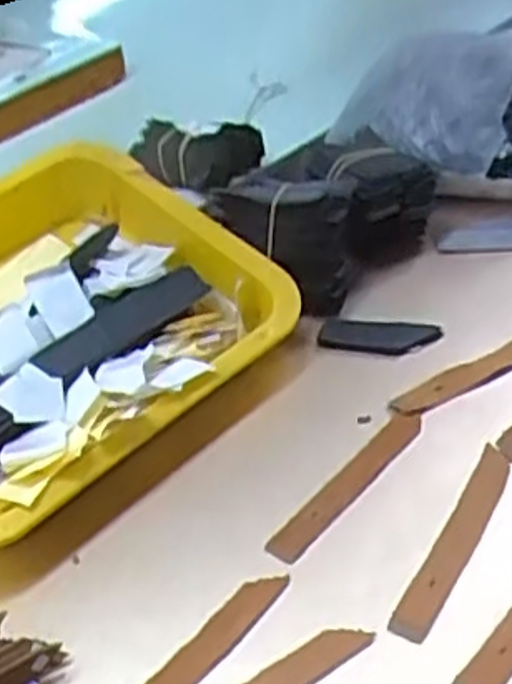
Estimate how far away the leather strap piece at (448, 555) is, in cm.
44.0
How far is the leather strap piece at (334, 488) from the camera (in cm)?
47.4
